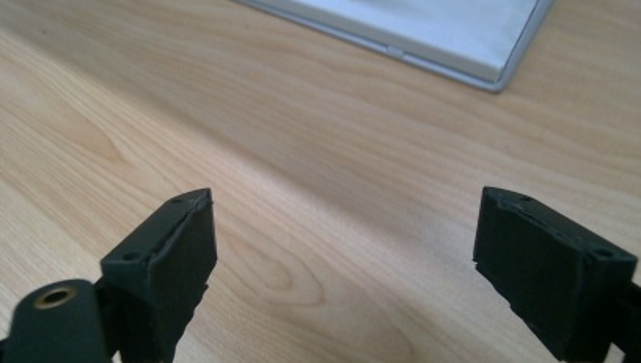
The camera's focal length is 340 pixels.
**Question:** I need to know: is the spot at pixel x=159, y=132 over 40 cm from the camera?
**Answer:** no

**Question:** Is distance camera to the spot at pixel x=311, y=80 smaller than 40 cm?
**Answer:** yes

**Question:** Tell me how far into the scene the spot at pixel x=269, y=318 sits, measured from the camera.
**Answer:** 12.5 cm

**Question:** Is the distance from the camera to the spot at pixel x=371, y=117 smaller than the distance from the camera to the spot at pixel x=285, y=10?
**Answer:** yes

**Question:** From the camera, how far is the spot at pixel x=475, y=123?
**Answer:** 16.8 cm

